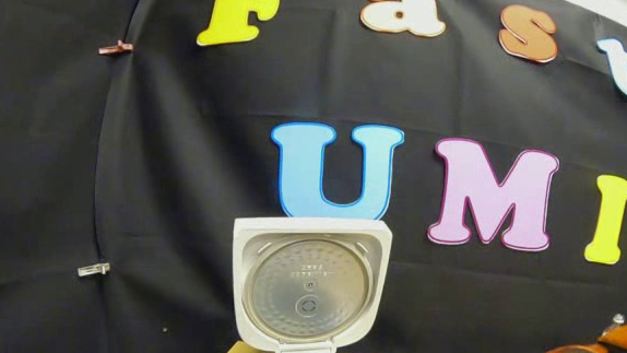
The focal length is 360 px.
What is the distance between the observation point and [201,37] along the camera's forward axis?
3.064 ft

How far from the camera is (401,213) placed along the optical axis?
0.85m

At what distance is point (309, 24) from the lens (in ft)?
3.00

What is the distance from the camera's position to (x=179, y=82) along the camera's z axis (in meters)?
0.93

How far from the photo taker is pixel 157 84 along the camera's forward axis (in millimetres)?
925

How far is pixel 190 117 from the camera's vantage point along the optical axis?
3.016 feet

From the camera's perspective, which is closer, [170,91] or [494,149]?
[494,149]

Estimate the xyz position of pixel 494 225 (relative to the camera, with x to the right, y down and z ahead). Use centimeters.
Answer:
(47.0, 12.1, 81.8)

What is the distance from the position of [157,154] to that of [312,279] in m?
0.65

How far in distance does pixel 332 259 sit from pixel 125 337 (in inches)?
30.18

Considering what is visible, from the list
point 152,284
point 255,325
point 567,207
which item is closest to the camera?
point 255,325

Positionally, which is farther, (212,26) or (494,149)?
(212,26)

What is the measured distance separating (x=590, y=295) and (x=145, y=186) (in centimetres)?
131.8

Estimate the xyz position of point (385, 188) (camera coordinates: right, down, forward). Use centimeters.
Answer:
(17.9, 3.0, 86.9)

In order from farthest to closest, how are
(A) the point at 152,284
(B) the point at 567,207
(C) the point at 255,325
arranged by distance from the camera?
1. (A) the point at 152,284
2. (B) the point at 567,207
3. (C) the point at 255,325

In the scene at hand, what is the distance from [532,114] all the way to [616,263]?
556 mm

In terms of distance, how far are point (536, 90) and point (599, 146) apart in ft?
0.82

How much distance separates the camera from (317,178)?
2.895 ft

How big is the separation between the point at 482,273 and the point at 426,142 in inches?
16.18

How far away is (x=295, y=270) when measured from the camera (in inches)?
19.74

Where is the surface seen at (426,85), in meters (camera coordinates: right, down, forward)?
(0.289, -0.286, 0.869)

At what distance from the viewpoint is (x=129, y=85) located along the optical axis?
925mm

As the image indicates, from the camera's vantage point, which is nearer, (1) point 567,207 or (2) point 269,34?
(1) point 567,207
